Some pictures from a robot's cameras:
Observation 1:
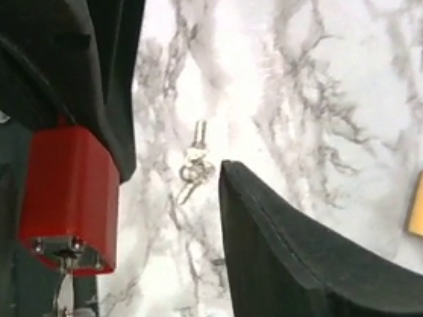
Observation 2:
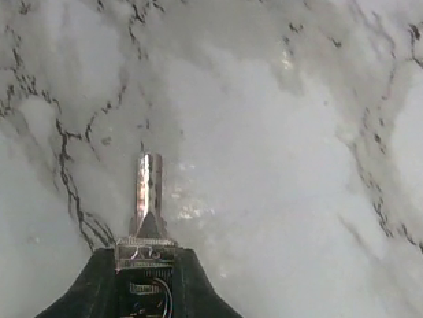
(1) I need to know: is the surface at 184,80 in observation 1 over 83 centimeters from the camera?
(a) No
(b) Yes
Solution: a
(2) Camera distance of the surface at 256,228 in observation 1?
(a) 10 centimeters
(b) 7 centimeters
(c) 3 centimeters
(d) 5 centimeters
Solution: a
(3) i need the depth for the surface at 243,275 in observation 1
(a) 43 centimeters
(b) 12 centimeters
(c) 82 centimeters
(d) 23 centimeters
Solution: b
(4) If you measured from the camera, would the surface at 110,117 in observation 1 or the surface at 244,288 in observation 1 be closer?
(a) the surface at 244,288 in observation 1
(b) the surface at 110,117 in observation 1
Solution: a
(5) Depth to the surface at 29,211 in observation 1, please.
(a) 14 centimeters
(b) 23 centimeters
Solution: a
